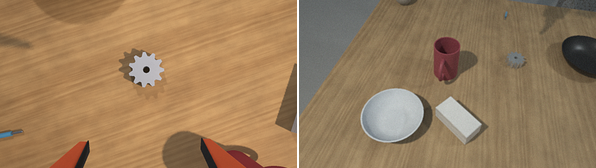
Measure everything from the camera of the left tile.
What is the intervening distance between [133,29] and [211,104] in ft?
0.578

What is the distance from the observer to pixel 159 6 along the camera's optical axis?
13.69 inches

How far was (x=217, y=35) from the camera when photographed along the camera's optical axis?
1.142 ft

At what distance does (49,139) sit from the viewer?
0.346m

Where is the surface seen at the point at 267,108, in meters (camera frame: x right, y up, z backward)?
(0.195, -0.040, -0.348)

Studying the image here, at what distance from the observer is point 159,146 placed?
347mm

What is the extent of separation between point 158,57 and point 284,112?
0.225 metres

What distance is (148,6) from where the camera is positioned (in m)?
0.348

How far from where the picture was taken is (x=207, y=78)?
0.348 meters

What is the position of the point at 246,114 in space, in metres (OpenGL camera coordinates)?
(0.159, -0.050, -0.348)

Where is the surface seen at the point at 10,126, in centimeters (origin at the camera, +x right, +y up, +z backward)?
(-22.1, -6.9, -34.6)

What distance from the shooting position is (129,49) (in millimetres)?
347

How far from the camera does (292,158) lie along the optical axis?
348mm

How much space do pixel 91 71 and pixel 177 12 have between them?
0.169 meters

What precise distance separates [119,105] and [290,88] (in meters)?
0.284

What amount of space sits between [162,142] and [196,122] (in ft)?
0.209
